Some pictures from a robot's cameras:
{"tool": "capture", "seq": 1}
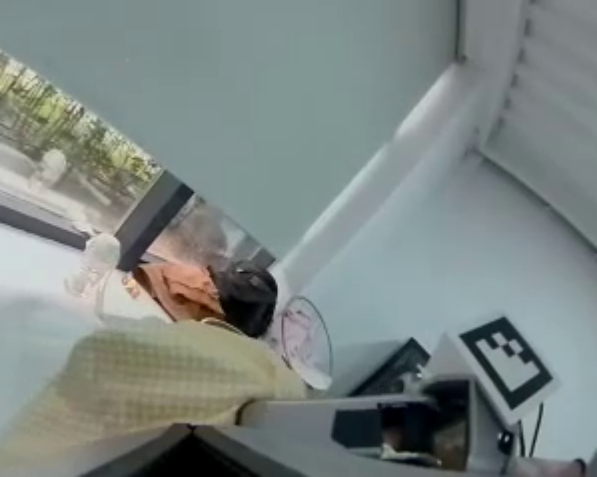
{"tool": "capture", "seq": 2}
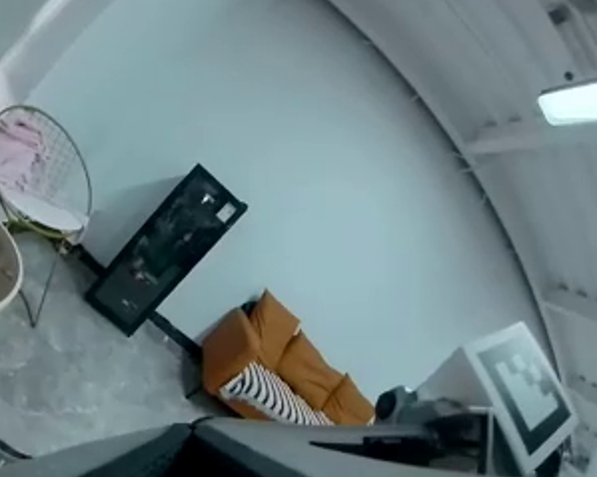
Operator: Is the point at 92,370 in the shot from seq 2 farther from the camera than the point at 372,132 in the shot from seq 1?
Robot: no
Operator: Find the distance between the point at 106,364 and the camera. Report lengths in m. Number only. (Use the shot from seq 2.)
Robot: 1.149
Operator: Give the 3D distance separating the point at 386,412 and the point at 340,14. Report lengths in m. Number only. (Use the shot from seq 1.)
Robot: 1.194
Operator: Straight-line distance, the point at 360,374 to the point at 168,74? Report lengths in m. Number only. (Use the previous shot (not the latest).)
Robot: 2.510
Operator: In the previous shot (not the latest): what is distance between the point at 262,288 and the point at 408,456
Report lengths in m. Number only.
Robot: 1.306
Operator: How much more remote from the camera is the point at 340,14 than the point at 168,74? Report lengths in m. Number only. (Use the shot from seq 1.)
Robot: 0.317
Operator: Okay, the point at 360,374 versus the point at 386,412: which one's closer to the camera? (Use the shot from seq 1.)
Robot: point at 386,412
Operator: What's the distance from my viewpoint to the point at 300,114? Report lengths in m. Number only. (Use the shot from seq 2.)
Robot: 2.252
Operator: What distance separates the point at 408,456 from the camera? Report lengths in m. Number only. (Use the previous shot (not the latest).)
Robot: 0.145
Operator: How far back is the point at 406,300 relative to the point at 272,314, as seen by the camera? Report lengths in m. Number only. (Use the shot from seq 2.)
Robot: 0.560
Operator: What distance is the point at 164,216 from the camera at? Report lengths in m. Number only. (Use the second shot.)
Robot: 1.592
